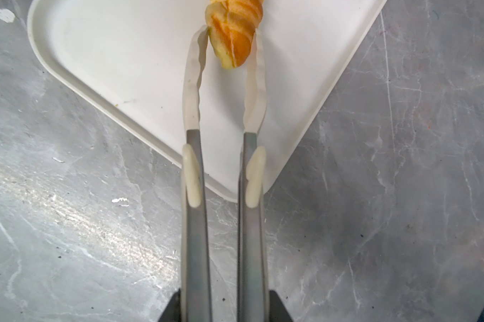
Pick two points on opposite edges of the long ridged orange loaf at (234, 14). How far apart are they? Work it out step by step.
Real size: about 4.1 cm
Endpoints: (205, 12), (262, 16)
Apparent size = sqrt((262 - 205)^2 + (16 - 12)^2) = 57 px
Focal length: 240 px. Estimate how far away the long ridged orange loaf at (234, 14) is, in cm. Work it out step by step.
Distance = focal length * real size / apparent size = 240 * 4.1 / 57 = 17.3 cm
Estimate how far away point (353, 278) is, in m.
0.275
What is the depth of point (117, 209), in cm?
20.1
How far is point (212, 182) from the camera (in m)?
0.213
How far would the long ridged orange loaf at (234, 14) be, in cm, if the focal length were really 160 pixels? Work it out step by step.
Distance = focal length * real size / apparent size = 160 * 4.1 / 57 = 11.5 cm
